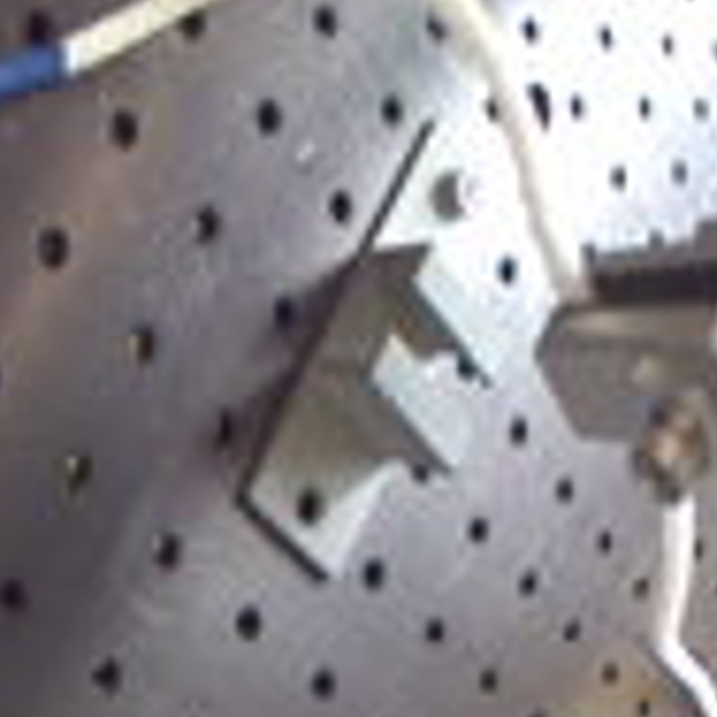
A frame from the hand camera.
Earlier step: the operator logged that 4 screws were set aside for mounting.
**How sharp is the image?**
Blurry and low in detail

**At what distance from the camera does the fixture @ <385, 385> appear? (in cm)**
About 16.6 cm.

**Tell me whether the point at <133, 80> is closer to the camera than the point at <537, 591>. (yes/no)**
yes

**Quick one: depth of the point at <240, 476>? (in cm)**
Depth: 18.1 cm.

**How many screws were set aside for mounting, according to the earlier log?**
The log says 4 screws were set aside.

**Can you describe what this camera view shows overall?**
A pale grey angled bracket with two upright walls sits on a metal plate covered in a grid of holes. A dark metal part with a bolt comes in from the right edge. Pale cables run across the top and down the lower right.

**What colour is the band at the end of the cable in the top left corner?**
Blue

